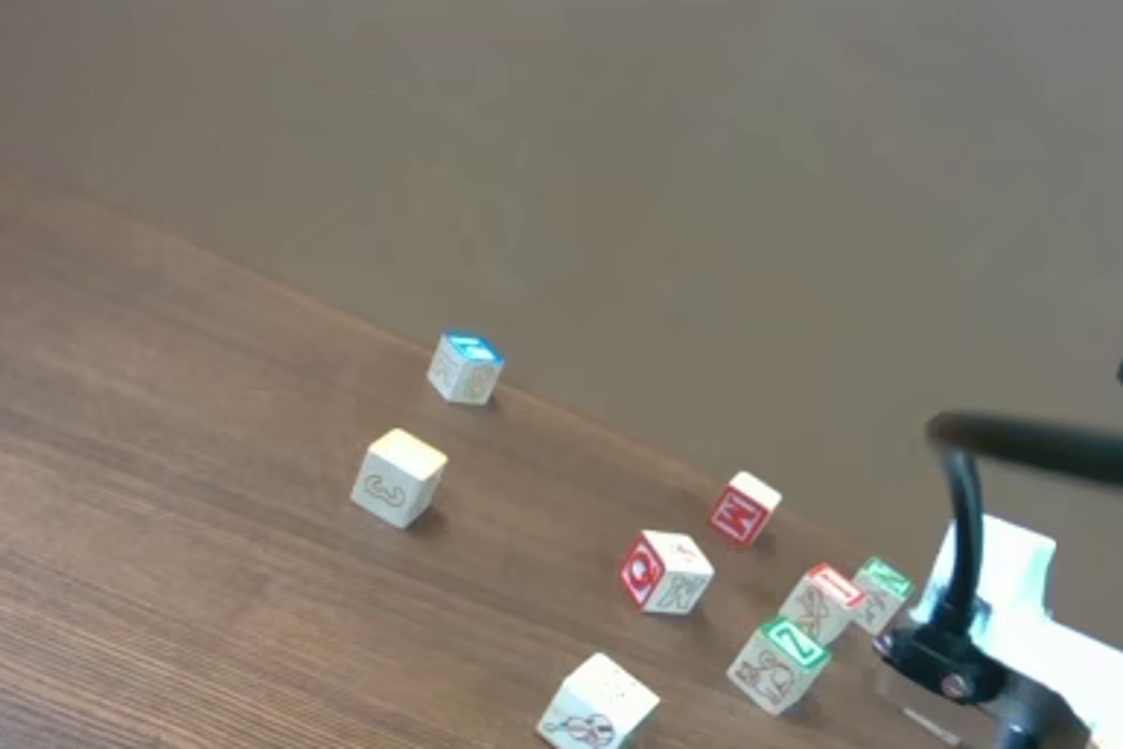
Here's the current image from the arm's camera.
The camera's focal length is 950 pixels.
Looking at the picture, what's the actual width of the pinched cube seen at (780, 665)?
3.4 cm
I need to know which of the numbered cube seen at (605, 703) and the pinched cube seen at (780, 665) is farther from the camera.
the pinched cube
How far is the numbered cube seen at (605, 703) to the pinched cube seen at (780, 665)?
12.0 cm
